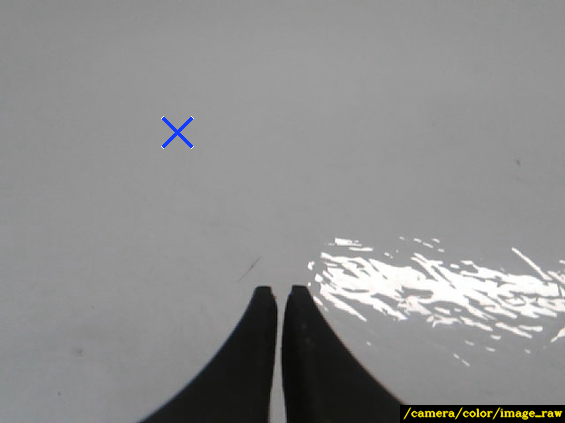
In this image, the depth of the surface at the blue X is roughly 27.9 cm.
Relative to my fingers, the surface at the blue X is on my left.
